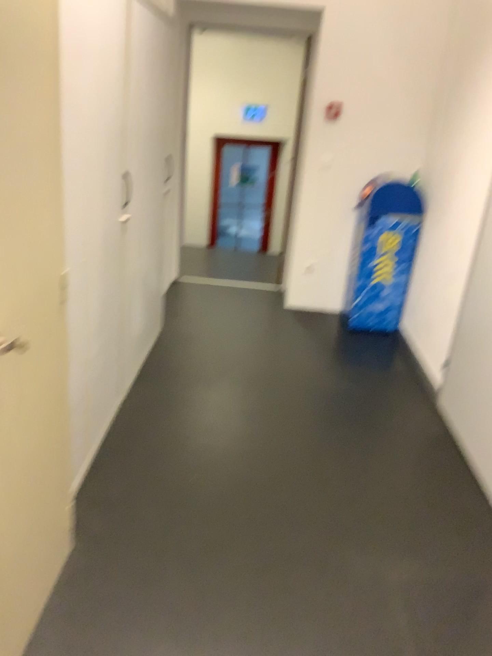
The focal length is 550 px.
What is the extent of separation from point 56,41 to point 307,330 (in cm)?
297

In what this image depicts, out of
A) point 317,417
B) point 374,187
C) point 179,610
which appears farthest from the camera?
point 374,187

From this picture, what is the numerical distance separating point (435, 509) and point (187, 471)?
104cm

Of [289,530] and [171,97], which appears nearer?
[289,530]

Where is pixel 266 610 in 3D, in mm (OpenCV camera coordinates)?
(67, 901, 1716)

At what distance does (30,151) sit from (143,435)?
1625 mm

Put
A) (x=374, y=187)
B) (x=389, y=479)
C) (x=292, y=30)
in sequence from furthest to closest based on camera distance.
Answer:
(x=292, y=30) → (x=374, y=187) → (x=389, y=479)

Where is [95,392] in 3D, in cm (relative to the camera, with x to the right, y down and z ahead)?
(-62, 29, 226)

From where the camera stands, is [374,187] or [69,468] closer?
[69,468]

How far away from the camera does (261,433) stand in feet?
8.81

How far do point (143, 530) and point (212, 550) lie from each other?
268 mm

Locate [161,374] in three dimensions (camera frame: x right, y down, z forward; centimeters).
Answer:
(-48, 31, 316)

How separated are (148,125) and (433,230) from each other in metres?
1.91

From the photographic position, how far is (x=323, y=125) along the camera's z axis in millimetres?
4000

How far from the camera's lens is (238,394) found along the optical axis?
3.02 m

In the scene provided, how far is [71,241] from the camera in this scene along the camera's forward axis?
65.7 inches

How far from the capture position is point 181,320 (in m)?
4.02

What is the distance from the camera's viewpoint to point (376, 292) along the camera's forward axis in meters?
3.95

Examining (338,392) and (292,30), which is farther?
(292,30)

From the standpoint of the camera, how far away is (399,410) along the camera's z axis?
3029 mm

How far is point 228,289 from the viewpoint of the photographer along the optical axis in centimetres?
476

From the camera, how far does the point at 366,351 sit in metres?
3.75

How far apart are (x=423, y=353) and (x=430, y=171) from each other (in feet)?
4.25
